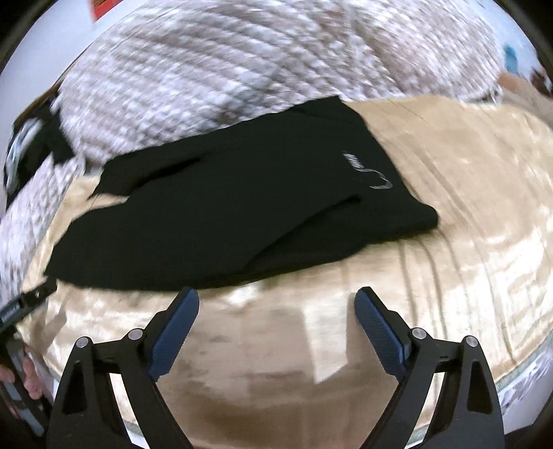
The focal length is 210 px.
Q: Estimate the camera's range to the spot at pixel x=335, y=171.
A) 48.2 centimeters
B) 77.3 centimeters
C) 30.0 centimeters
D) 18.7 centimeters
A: D
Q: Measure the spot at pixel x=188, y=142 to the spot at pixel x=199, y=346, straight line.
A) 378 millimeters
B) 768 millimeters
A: A
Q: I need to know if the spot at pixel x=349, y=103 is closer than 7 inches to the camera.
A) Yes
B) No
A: B
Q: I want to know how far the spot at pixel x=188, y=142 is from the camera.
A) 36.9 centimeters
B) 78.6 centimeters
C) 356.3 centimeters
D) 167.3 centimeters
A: A
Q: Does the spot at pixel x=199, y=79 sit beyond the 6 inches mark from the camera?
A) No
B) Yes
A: B
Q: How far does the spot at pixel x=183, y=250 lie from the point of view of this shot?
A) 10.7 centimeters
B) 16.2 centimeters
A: B
